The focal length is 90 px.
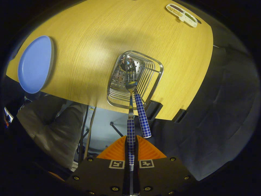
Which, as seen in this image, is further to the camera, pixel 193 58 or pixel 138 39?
pixel 193 58

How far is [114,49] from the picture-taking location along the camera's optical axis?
0.189 meters

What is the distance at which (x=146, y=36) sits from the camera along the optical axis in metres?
0.180

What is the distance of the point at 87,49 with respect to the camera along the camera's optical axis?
0.174m

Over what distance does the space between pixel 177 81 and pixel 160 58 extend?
111mm

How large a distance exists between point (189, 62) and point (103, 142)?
1.567 metres

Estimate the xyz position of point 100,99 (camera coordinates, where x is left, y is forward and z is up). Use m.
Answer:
(0.090, 0.253, -0.006)

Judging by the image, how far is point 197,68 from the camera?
0.832 ft

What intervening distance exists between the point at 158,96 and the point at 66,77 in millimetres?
297

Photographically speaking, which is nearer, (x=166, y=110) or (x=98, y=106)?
(x=98, y=106)

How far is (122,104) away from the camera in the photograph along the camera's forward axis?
27.7 centimetres

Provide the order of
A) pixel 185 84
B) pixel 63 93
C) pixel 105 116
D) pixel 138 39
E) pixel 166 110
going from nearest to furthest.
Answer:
pixel 138 39 < pixel 63 93 < pixel 185 84 < pixel 166 110 < pixel 105 116

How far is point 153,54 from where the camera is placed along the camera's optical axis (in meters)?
0.210

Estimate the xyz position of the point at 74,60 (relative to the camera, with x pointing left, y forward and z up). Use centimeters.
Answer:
(15.4, 17.9, 11.8)

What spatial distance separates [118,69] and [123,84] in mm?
51

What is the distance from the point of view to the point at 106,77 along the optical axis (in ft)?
0.738

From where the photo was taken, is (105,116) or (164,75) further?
(105,116)

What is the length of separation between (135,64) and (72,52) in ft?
0.603

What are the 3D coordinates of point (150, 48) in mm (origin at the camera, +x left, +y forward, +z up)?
(-53, 201, 157)

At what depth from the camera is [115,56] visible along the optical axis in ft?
0.659

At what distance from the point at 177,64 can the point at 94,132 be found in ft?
4.358

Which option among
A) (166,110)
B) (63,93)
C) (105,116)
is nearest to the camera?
(63,93)

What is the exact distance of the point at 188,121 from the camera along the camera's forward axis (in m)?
0.448
